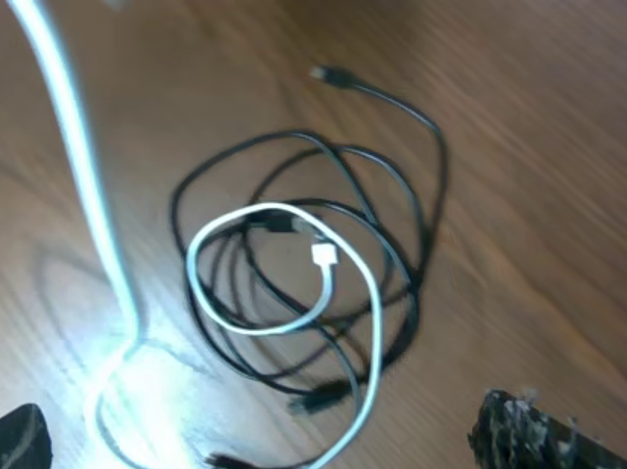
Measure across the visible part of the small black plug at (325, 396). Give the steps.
Actual size ≈ 4.5 cm
Edge pixels: (294, 412), (349, 384)
Apparent size = sqrt((349 - 294)^2 + (412 - 384)^2) = 62 px
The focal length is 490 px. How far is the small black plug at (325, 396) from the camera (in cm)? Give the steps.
Depth = focal length * actual size / apparent size = 490 * 4.5 / 62 = 35.6 cm
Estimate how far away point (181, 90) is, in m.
0.384
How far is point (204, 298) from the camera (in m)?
0.370
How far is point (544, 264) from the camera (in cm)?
32.9
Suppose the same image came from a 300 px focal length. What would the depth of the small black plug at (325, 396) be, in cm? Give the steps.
Depth = focal length * actual size / apparent size = 300 * 4.5 / 62 = 21.8 cm
